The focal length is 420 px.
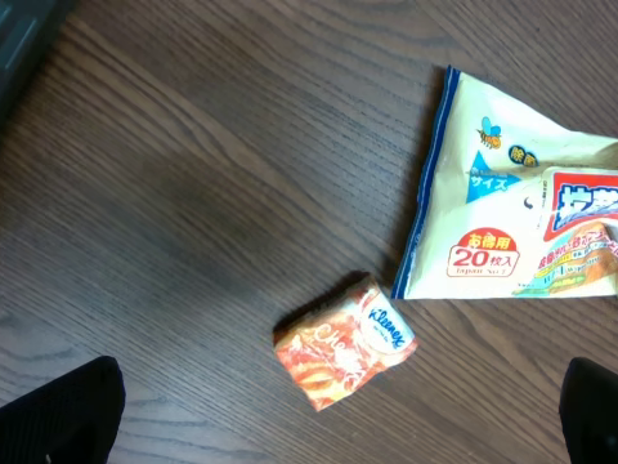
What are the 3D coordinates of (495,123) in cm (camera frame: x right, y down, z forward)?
(10.5, -6.1, 23.0)

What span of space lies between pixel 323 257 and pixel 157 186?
0.347ft

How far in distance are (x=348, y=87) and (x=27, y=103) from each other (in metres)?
0.17

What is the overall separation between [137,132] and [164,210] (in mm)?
46

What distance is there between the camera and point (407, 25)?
238mm

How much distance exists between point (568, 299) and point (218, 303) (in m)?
0.24

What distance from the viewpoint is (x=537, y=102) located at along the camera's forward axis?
253 millimetres

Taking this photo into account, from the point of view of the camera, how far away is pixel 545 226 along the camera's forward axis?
217 mm

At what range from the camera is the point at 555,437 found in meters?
0.30

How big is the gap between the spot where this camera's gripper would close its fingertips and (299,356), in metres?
0.16

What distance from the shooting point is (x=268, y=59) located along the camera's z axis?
0.24m

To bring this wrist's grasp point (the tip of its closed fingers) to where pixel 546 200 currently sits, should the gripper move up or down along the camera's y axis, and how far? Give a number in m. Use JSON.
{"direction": "up", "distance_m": 0.050}

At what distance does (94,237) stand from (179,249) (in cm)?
4.8

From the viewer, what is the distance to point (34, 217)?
0.24 metres

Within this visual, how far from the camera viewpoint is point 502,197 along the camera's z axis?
214 mm

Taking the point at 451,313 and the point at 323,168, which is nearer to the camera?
the point at 323,168

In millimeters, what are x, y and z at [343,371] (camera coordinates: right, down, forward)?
(21, 83, 249)

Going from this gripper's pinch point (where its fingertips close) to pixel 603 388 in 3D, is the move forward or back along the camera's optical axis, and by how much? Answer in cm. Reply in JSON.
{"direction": "back", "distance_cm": 2.1}

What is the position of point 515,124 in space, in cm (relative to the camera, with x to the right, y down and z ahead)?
(11.9, -6.2, 23.3)

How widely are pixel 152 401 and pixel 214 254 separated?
0.10 meters

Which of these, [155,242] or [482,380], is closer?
[155,242]

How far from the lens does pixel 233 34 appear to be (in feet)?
0.76

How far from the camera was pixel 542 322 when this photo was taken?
0.931 ft

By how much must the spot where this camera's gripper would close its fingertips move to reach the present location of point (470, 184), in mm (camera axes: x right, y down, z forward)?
(81, -59, 124)
